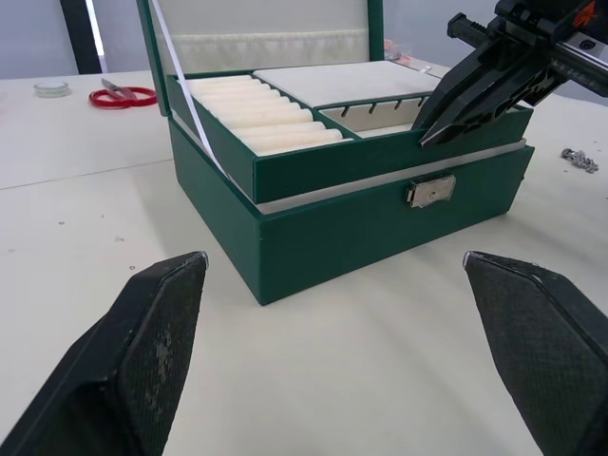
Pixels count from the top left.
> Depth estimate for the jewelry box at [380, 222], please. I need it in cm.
It's roughly 22.1 cm from the lens.
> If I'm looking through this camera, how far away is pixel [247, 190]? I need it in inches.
It's 7.2 in away.
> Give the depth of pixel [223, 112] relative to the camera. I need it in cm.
It's about 23.1 cm away.
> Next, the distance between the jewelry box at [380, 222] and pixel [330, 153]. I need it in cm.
They're about 6.0 cm apart.
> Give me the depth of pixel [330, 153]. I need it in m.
Looks like 0.182 m.
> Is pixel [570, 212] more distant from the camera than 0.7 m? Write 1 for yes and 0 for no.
0
